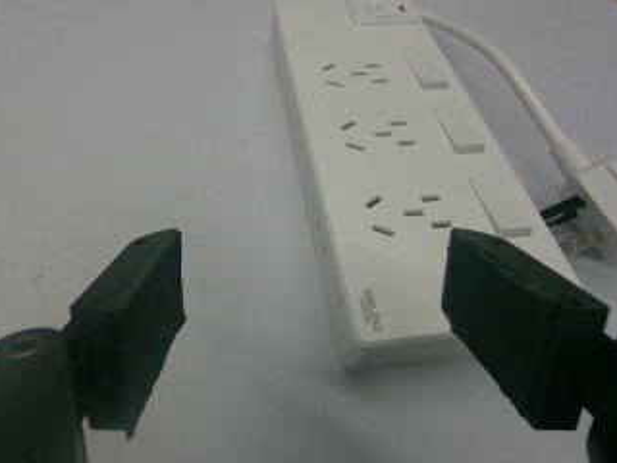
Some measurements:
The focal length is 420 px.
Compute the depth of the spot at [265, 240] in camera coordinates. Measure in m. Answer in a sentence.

The depth is 0.180 m.

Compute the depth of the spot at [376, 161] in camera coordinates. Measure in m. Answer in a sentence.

The depth is 0.180 m.

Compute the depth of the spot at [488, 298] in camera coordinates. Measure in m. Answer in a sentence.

The depth is 0.086 m.

